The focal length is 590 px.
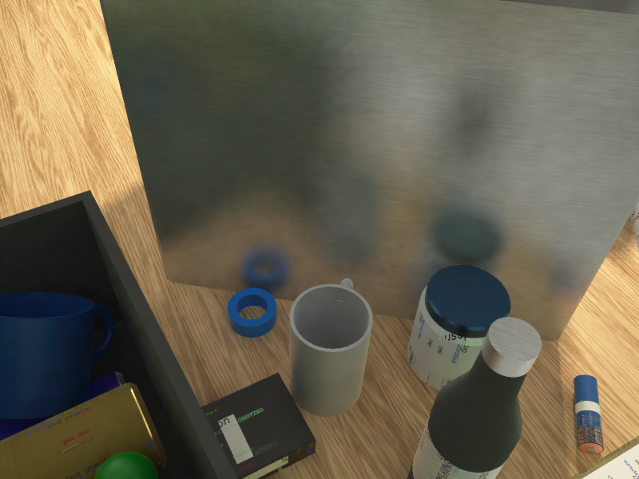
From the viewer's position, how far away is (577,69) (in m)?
0.399

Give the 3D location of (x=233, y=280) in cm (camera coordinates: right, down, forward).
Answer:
(-9.2, 4.4, 63.0)

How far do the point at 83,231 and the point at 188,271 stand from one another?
0.142 metres

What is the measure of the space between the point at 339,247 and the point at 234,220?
103mm

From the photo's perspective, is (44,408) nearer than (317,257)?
Yes

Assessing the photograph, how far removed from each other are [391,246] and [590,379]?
0.228m

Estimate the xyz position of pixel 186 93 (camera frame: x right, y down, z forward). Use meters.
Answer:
(-0.105, -0.116, 0.468)

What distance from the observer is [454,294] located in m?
0.517

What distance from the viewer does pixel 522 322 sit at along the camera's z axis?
1.128 feet

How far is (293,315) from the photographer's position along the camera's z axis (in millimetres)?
497

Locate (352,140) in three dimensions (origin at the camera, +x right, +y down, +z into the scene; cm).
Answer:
(2.7, -8.0, 47.3)

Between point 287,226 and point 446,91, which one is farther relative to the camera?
point 287,226

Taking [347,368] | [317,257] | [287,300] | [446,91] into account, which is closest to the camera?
[446,91]

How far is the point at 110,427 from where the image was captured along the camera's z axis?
1.292ft

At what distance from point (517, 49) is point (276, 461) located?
369 mm

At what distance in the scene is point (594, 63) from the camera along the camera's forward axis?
39.4 centimetres

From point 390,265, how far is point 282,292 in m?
0.128

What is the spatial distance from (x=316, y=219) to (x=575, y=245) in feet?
0.750

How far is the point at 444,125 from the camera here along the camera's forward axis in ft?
1.472

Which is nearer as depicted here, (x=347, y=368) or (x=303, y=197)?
(x=347, y=368)

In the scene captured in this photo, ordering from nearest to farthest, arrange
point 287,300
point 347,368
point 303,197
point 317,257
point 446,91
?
point 446,91 → point 347,368 → point 303,197 → point 317,257 → point 287,300

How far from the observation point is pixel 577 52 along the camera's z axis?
1.283 feet

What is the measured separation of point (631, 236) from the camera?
28.53 inches
